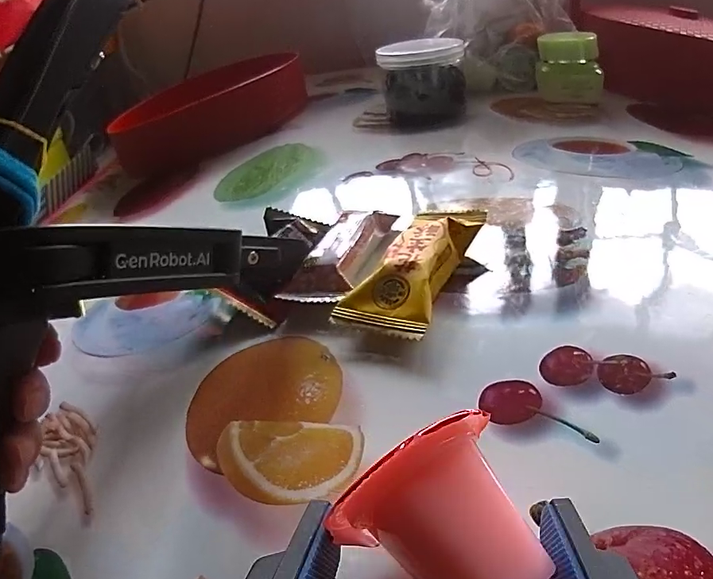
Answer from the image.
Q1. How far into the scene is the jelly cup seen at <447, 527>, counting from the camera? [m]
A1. roughly 0.085 metres

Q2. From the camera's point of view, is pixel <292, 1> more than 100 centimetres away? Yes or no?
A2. no

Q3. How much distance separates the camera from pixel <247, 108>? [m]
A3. roughly 0.415 metres

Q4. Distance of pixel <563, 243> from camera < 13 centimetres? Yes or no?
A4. no

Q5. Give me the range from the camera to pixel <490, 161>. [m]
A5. roughly 0.291 metres

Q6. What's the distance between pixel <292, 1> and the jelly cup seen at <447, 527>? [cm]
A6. roughly 67.2 centimetres

